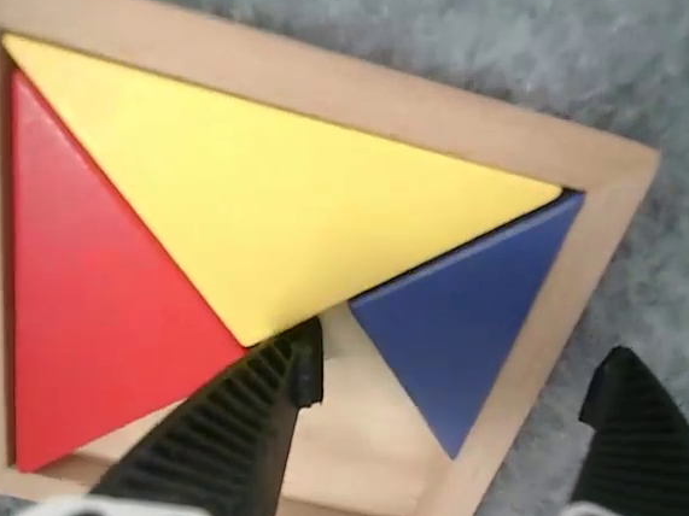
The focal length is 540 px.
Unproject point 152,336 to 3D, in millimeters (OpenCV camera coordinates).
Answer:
(-43, 18, 125)

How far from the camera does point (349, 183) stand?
106mm

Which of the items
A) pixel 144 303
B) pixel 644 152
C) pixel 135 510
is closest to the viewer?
pixel 135 510

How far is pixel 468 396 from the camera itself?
12.8cm

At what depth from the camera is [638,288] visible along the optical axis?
4.65 inches

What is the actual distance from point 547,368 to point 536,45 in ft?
0.225

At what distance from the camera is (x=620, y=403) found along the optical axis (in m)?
0.099

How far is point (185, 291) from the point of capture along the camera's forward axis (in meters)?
0.120

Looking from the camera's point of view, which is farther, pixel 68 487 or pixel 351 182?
pixel 68 487

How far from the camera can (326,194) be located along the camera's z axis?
0.108 m

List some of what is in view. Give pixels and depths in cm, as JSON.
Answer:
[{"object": "yellow triangle", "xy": [267, 204], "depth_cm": 10.9}]

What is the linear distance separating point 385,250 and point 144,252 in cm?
5.1

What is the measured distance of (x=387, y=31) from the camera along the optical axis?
98 millimetres

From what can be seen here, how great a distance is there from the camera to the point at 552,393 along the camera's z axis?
0.429 feet

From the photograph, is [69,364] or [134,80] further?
[69,364]

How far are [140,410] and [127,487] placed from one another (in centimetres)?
5.9

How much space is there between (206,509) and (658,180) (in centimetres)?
10.2

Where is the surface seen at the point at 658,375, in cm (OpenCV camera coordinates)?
(7.4, 2.8, 12.8)
